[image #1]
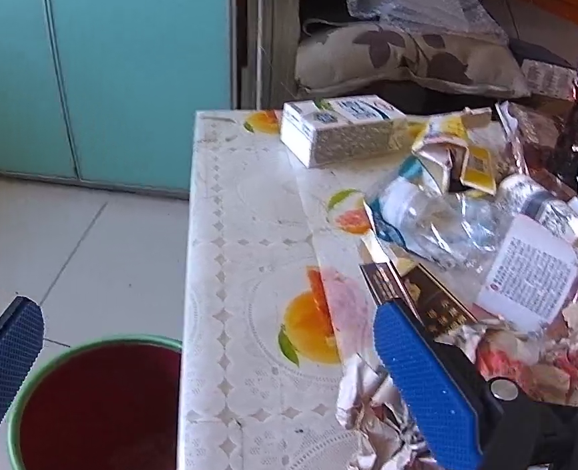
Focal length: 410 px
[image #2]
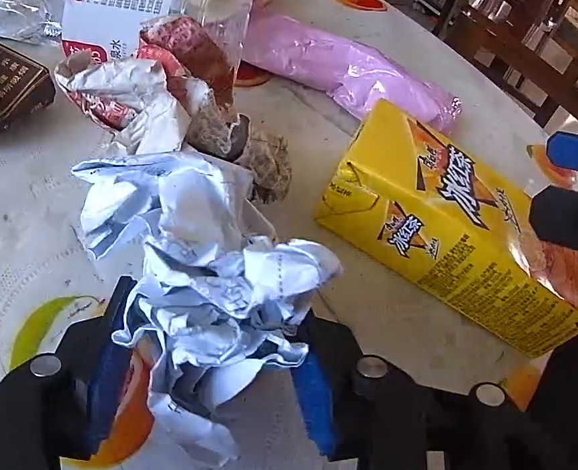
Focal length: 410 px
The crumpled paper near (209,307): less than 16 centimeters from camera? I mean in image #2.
yes

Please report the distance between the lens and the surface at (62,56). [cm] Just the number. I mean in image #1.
75.4

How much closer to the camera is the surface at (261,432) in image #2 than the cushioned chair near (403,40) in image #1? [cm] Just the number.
57.0

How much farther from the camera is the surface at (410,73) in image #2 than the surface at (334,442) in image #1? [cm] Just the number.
4.2

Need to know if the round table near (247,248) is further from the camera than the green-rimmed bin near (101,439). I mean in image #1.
no

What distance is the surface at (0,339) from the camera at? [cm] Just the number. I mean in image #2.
10.0

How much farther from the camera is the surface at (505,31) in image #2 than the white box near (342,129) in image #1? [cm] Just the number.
31.9

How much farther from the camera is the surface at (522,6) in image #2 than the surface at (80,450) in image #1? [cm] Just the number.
47.4

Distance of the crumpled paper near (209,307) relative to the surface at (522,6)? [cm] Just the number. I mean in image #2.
125.3

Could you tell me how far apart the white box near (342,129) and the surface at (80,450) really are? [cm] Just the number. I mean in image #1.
48.9

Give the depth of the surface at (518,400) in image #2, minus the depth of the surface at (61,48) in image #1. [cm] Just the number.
-59.1

